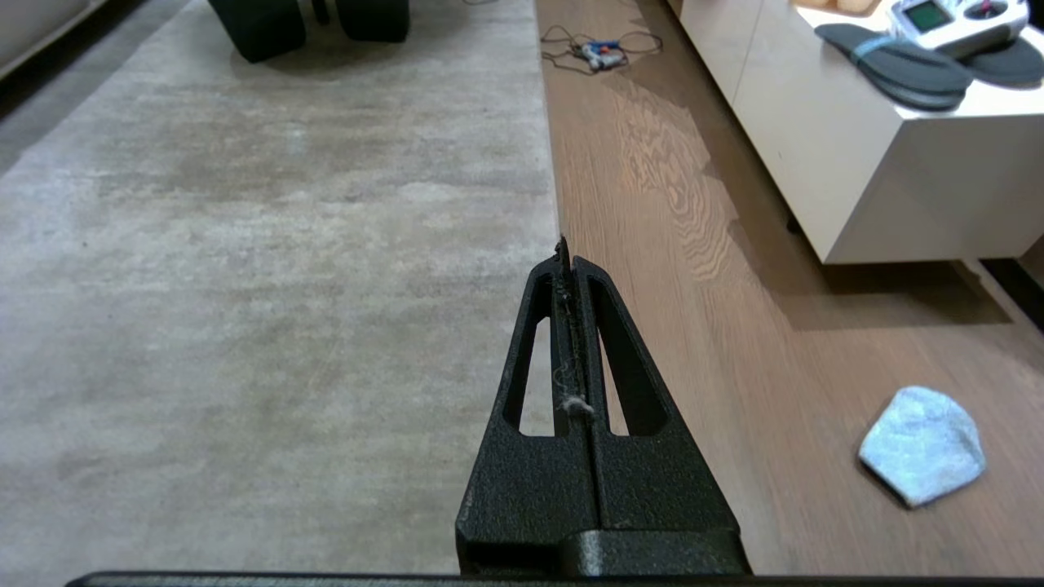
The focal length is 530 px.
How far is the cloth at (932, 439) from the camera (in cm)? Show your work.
Real size ≈ 16.6 cm
Edge pixels: (889, 485), (963, 408)
Size in pixels = √((963 − 889)² + (485 − 408)²) = 107 px
Depth = focal length × real size / size in pixels = 530 × 16.6 / 107 = 82.2 cm
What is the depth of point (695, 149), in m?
1.390
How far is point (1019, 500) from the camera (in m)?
0.770
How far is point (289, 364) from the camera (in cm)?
94.5
